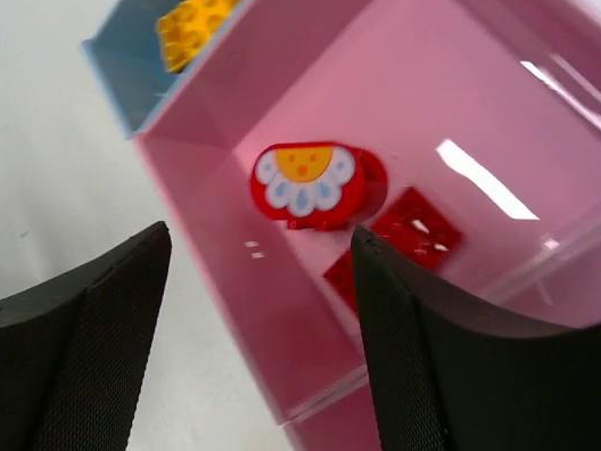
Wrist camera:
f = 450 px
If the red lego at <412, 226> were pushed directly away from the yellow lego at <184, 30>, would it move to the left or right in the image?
right
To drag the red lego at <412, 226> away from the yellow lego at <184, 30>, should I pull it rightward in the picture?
yes
